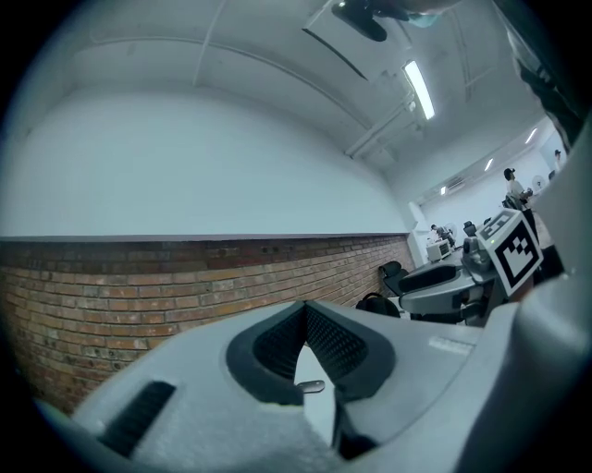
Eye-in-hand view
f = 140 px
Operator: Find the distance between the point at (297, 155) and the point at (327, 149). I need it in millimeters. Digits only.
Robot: 721
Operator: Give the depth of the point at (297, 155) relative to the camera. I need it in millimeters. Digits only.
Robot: 1190
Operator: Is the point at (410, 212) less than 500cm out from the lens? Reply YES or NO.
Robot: YES
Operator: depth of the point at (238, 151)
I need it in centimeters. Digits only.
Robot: 82.4
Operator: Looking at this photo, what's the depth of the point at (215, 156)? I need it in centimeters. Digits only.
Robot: 71.1
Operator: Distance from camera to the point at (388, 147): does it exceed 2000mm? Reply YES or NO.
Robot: YES
